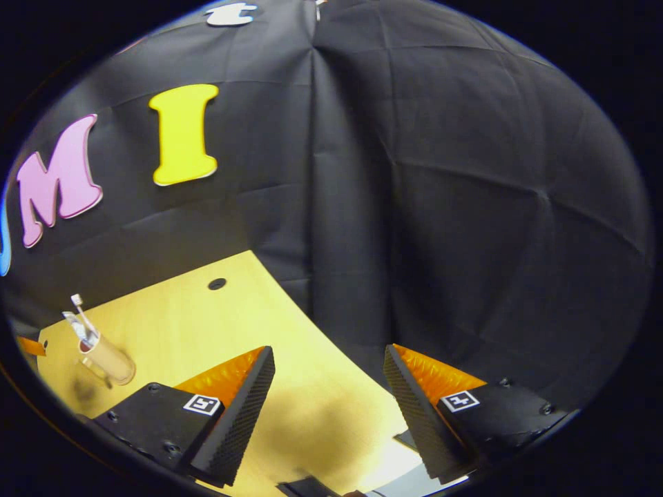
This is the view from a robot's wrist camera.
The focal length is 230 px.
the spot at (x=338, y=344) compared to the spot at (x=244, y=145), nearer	spot at (x=244, y=145)
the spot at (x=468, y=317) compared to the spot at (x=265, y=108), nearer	spot at (x=468, y=317)
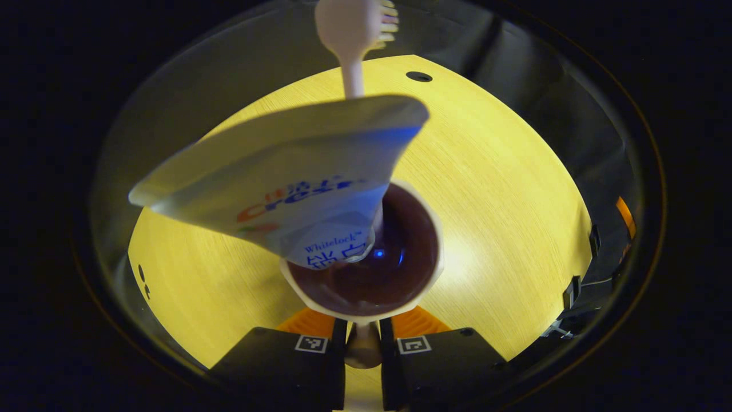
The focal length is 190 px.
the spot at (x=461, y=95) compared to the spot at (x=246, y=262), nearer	spot at (x=246, y=262)
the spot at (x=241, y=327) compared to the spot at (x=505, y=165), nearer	spot at (x=241, y=327)
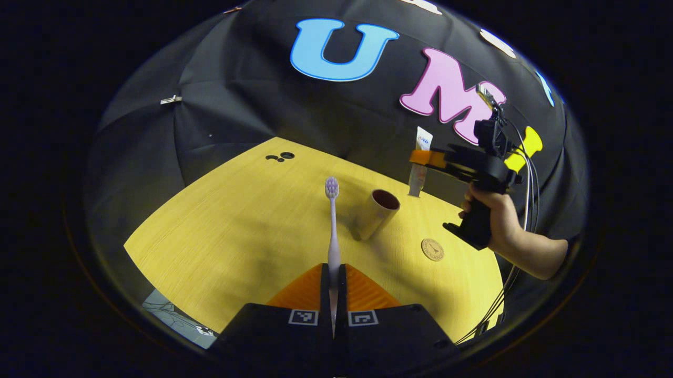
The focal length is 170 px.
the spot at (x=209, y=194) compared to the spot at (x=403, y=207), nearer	spot at (x=209, y=194)
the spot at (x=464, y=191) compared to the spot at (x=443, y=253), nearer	spot at (x=443, y=253)
